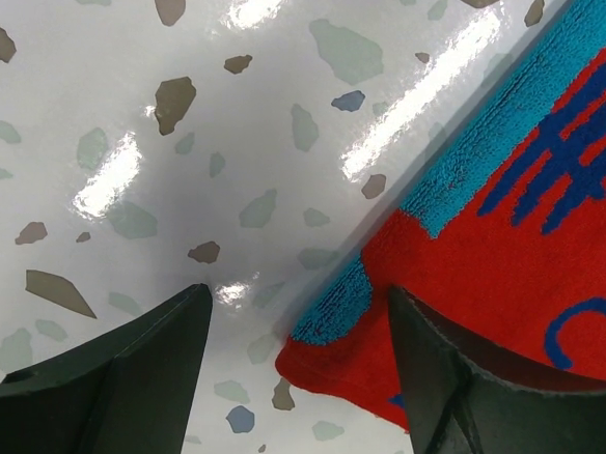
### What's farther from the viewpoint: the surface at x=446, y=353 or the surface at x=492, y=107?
surface at x=492, y=107

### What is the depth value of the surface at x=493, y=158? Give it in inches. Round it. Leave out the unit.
6

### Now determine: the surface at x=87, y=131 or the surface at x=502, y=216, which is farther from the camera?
surface at x=502, y=216

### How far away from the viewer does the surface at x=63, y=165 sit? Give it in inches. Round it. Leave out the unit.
5

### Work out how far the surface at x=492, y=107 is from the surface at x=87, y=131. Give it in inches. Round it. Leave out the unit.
5

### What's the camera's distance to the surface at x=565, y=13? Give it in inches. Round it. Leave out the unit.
5

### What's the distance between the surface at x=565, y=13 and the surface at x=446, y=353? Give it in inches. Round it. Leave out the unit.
5

